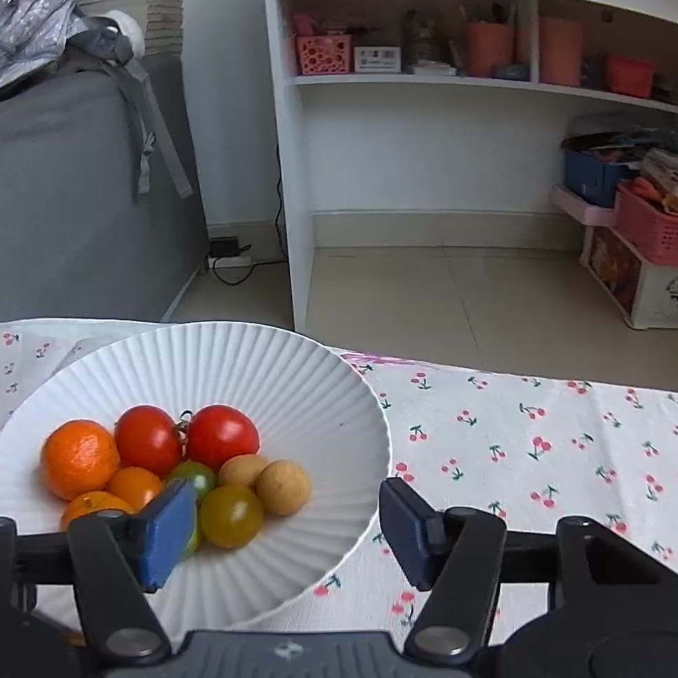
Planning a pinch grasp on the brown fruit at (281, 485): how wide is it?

2.4 centimetres

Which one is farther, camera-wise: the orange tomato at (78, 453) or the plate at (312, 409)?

Looks like the plate.

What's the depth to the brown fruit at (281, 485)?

About 22.6 centimetres from the camera.

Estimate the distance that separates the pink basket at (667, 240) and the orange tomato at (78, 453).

Roughly 101.4 centimetres.

